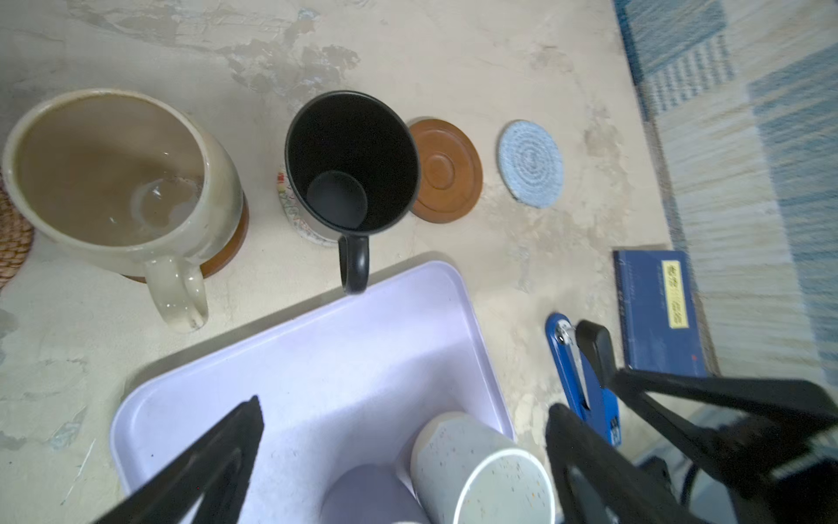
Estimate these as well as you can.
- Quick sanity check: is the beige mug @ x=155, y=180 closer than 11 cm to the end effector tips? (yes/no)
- No
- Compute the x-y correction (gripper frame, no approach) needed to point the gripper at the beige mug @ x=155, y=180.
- Left: 19.1 cm, then up: 3.4 cm
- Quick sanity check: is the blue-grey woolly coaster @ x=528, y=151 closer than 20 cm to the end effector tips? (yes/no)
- No
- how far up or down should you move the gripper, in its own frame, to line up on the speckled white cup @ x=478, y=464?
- Down: 12.5 cm
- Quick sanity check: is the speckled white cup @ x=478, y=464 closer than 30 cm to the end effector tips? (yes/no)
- Yes
